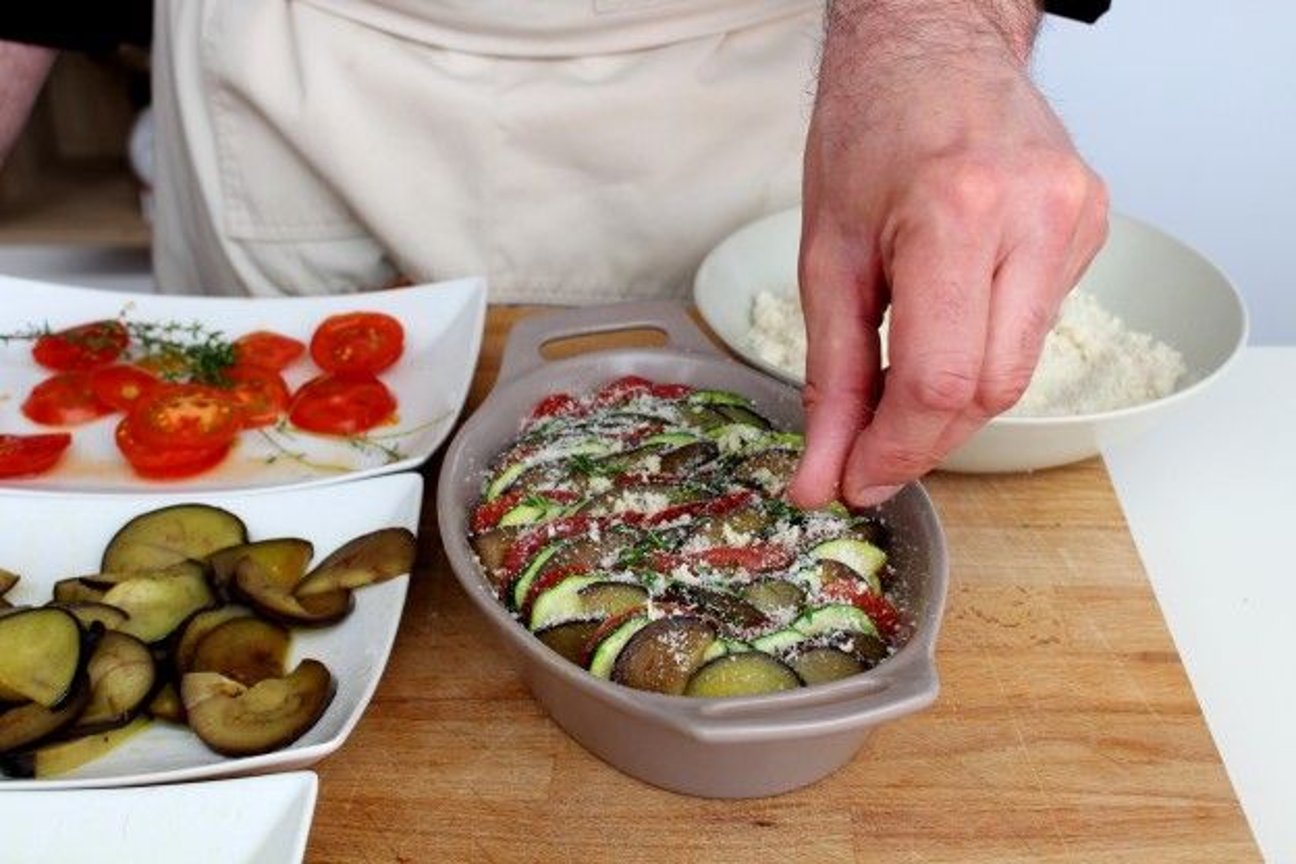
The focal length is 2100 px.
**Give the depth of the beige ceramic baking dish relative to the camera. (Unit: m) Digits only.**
0.635

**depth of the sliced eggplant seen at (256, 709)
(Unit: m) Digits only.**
0.687

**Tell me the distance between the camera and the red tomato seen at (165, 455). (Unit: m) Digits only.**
0.833

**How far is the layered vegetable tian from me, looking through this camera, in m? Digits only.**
0.709

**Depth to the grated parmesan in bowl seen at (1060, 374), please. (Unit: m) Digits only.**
0.862

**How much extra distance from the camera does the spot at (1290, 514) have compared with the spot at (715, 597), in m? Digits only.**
0.171

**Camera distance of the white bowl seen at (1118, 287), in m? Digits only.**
0.932

